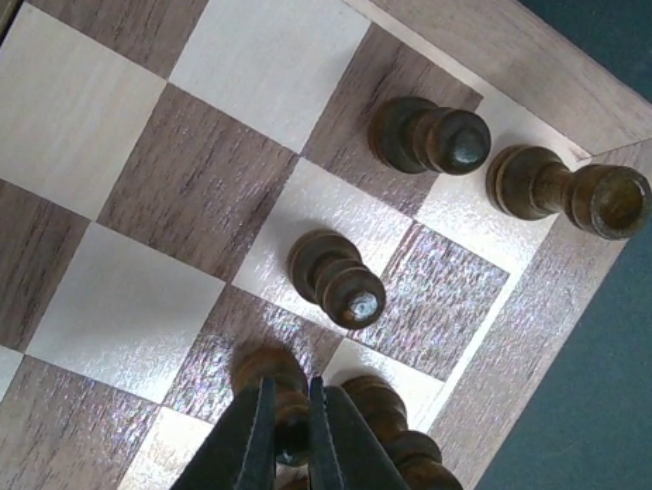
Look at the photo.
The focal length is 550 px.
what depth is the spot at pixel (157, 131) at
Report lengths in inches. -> Maybe 4.1 in.
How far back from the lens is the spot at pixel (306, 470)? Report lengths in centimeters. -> Looks like 13.1 cm.
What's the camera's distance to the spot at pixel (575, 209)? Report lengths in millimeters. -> Maybe 104 mm.
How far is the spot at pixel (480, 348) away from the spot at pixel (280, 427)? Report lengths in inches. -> I get 2.5 in.
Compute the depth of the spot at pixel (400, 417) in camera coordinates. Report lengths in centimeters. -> About 12.0 cm.
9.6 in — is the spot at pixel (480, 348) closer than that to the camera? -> Yes
